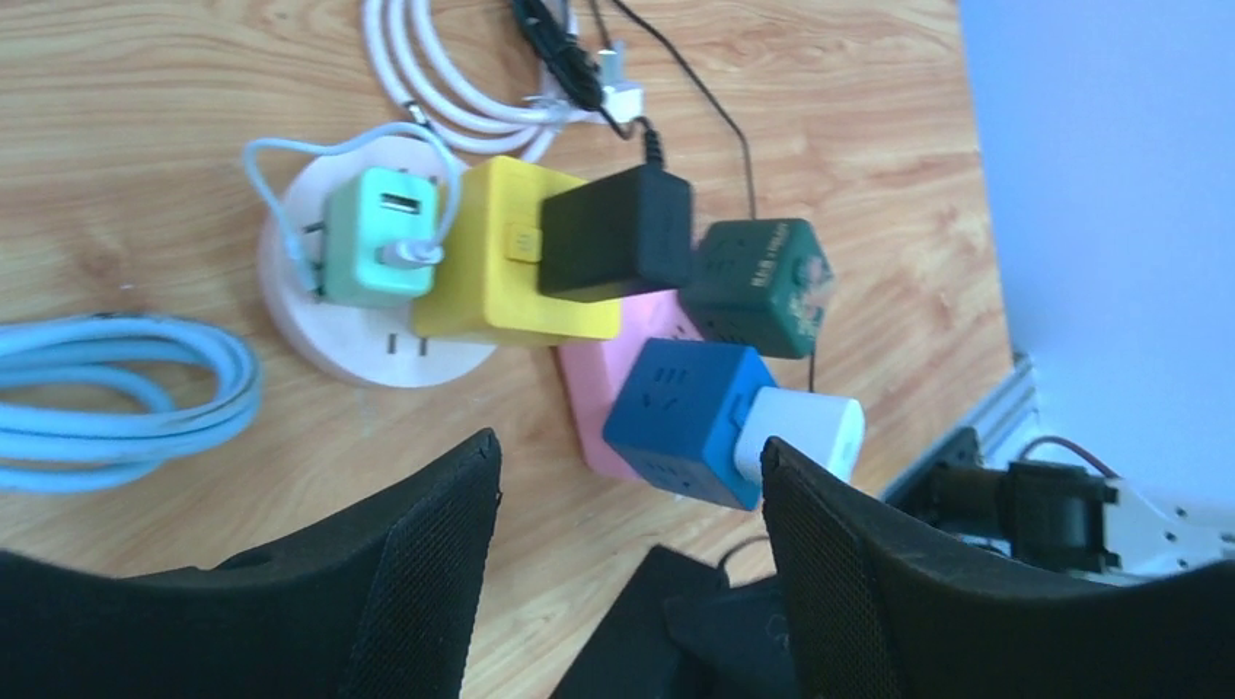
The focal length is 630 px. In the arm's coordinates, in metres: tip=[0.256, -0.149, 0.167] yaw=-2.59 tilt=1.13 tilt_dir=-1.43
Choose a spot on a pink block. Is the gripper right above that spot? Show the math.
Pink block: at (597, 363)
Going straight down, the gripper lands at: (392, 422)
Offset right in the image: about 0.084 m
Offset up in the image: about 0.030 m
Image right, in the arm's axes = (cos(yaw), sin(yaw)) = (cos(-2.59), sin(-2.59)) = (-0.852, -0.524)
Image up, in the arm's axes = (-sin(yaw), cos(yaw)) = (0.524, -0.852)
Move = offset right * image right + offset up * image up = 0.084 * (-0.852, -0.524) + 0.030 * (0.524, -0.852) = (-0.056, -0.070) m
New position = tip + move = (0.256, -0.149) + (-0.056, -0.070) = (0.200, -0.219) m
Distance to move = sqrt((-0.056)^2 + (-0.070)^2) = 0.090 m
Lined up (within 0.02 m)? 0.090 >= 0.02, so no
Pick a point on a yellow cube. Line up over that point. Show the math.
Yellow cube: at (487, 306)
Going straight down, the gripper lands at: (392, 422)
Offset right in the image: about -0.002 m
Offset up in the image: about 0.039 m
Image right, in the arm's axes = (cos(yaw), sin(yaw)) = (cos(-2.59), sin(-2.59)) = (-0.852, -0.524)
Image up, in the arm's axes = (-sin(yaw), cos(yaw)) = (0.524, -0.852)
Move = offset right * image right + offset up * image up = -0.002 * (-0.852, -0.524) + 0.039 * (0.524, -0.852) = (0.022, -0.032) m
New position = tip + move = (0.256, -0.149) + (0.022, -0.032) = (0.278, -0.181) m
Distance to move = sqrt(0.022^2 + (-0.032)^2) = 0.039 m
Already lined up (within 0.02 m)? 0.039 >= 0.02, so no
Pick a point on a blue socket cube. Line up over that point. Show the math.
Blue socket cube: at (683, 401)
Going straight down, the gripper lands at: (392, 422)
Offset right in the image: about 0.106 m
Offset up in the image: about 0.012 m
Image right, in the arm's axes = (cos(yaw), sin(yaw)) = (cos(-2.59), sin(-2.59)) = (-0.852, -0.524)
Image up, in the arm's axes = (-sin(yaw), cos(yaw)) = (0.524, -0.852)
Move = offset right * image right + offset up * image up = 0.106 * (-0.852, -0.524) + 0.012 * (0.524, -0.852) = (-0.084, -0.066) m
New position = tip + move = (0.256, -0.149) + (-0.084, -0.066) = (0.172, -0.215) m
Distance to move = sqrt((-0.084)^2 + (-0.066)^2) = 0.107 m
Already lined up (within 0.02 m)? 0.107 >= 0.02, so no
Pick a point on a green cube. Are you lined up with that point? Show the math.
Green cube: at (752, 299)
Going straight down, the gripper lands at: (392, 422)
Offset right in the image: about 0.139 m
Offset up in the image: about 0.062 m
Image right, in the arm's axes = (cos(yaw), sin(yaw)) = (cos(-2.59), sin(-2.59)) = (-0.852, -0.524)
Image up, in the arm's axes = (-sin(yaw), cos(yaw)) = (0.524, -0.852)
Move = offset right * image right + offset up * image up = 0.139 * (-0.852, -0.524) + 0.062 * (0.524, -0.852) = (-0.086, -0.126) m
New position = tip + move = (0.256, -0.149) + (-0.086, -0.126) = (0.170, -0.275) m
Distance to move = sqrt((-0.086)^2 + (-0.126)^2) = 0.153 m
Lined up (within 0.02 m)? 0.153 >= 0.02, so no
